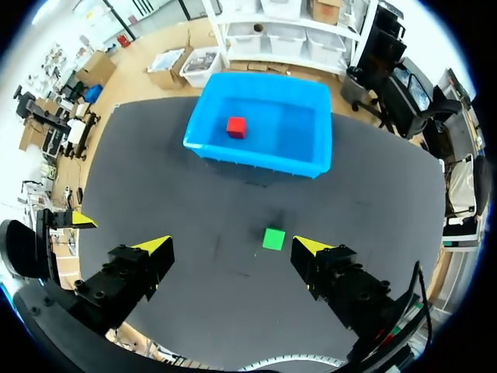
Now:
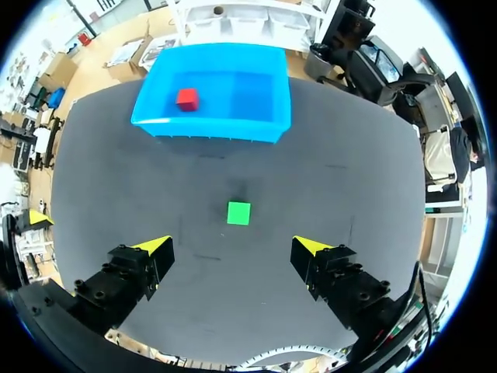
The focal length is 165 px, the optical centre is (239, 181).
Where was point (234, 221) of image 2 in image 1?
[269, 245]
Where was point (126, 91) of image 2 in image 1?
[172, 106]
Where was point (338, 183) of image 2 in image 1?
[364, 219]
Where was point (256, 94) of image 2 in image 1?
[300, 128]
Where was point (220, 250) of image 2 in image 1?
[251, 269]
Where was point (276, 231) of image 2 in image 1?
hidden
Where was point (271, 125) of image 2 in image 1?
[312, 165]
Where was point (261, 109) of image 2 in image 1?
[303, 144]
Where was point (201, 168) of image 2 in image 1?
[244, 194]
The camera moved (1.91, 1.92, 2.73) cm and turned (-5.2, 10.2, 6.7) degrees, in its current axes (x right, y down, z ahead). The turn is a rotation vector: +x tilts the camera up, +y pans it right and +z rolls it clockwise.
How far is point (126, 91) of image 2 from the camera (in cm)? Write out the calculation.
Same point in image 1: (172, 106)
Lens distortion: too large to triangulate
Depth ≈ 27.8 cm
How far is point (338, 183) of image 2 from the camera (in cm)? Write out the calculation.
Same point in image 1: (364, 219)
Lens distortion: too large to triangulate
Depth ≈ 24.6 cm
